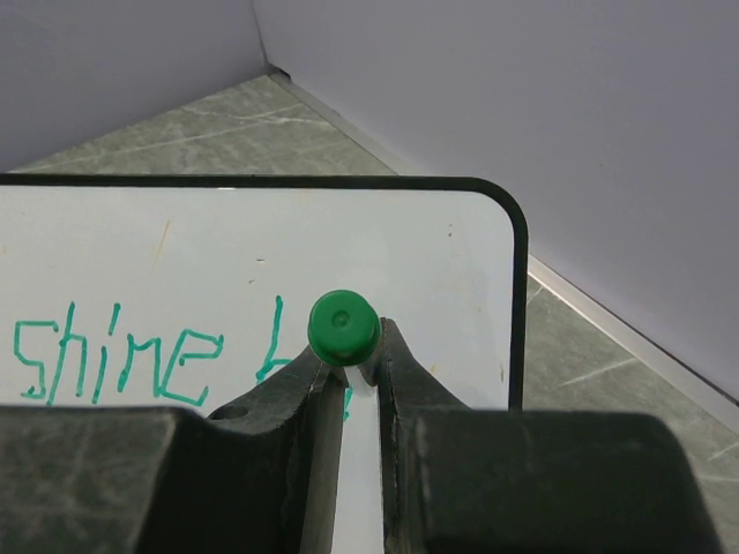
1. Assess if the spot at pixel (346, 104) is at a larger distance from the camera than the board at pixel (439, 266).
yes
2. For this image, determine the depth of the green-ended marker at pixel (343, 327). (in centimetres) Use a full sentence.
The depth of the green-ended marker at pixel (343, 327) is 9.5 centimetres.
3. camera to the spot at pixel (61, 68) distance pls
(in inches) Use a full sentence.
The z-distance from the camera to the spot at pixel (61, 68) is 22.4 inches.
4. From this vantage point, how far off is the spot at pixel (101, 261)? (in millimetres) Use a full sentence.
Relative to the camera, the spot at pixel (101, 261) sits at a depth of 213 millimetres.
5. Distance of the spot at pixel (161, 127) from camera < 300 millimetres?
no
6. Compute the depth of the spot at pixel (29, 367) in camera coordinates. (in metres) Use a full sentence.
The spot at pixel (29, 367) has a depth from the camera of 0.216 metres.
